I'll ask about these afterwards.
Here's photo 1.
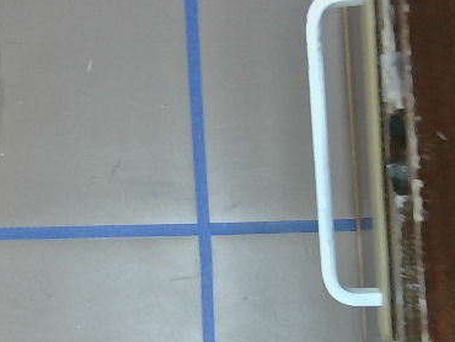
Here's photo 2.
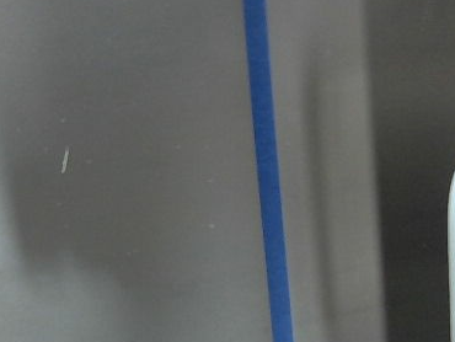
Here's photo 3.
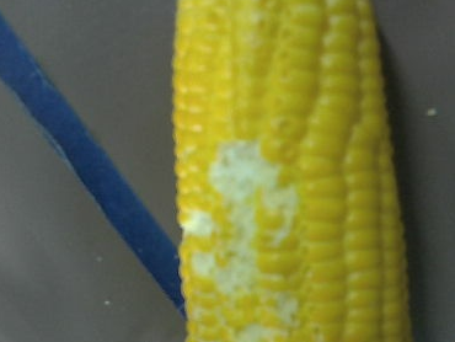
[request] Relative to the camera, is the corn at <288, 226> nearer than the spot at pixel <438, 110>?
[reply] yes
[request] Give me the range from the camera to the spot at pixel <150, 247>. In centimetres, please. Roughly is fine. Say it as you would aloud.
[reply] fifteen centimetres
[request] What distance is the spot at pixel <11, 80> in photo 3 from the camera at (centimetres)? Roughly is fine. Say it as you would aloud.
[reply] fifteen centimetres
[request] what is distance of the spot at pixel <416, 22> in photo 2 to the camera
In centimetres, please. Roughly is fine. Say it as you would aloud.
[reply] twenty-six centimetres
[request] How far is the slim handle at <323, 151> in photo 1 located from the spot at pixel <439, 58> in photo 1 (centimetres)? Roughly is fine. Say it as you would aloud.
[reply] eight centimetres
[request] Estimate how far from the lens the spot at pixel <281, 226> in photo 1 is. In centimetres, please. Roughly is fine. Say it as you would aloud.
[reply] forty-six centimetres
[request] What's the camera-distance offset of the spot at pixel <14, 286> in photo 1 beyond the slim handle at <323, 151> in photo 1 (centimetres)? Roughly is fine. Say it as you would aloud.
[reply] seventeen centimetres
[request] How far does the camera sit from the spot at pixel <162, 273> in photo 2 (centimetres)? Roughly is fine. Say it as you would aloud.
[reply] twenty-four centimetres
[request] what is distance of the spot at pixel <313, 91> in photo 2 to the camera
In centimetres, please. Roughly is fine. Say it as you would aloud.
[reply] twenty-five centimetres
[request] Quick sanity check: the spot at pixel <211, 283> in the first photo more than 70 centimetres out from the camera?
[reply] no
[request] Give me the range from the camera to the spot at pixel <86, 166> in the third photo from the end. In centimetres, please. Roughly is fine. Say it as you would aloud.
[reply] forty-seven centimetres
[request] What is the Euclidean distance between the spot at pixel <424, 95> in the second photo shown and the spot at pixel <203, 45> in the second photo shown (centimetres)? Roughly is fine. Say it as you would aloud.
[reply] eleven centimetres
